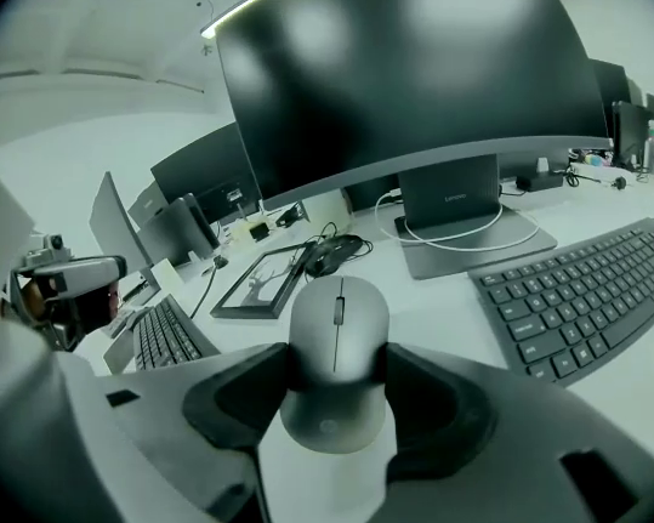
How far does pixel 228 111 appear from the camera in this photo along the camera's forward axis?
2.406 metres

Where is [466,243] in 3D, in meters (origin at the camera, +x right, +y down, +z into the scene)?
(0.192, -0.023, 0.211)

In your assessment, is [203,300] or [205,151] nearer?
[203,300]

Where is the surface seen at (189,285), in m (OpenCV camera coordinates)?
(-0.411, 0.077, 0.483)

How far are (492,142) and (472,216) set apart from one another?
0.469ft

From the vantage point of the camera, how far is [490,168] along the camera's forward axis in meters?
0.203

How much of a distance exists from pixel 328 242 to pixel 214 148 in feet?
2.391

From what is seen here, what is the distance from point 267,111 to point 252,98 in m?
0.030

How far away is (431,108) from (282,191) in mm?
196

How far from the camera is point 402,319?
17.4cm

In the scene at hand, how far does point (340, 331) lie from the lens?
9.5 cm

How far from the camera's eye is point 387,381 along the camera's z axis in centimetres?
8.9

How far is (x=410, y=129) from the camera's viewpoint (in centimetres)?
15.1

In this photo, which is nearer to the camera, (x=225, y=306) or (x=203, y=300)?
(x=225, y=306)

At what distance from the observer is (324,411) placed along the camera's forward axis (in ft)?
0.266

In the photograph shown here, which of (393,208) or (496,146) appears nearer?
(496,146)

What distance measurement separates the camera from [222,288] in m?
0.380

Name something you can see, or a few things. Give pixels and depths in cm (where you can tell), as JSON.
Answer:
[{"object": "large black monitor", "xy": [414, 69]}, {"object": "flat black keyboard", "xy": [596, 293]}, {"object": "grey oval plastic mouse", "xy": [336, 348], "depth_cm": 9.1}]
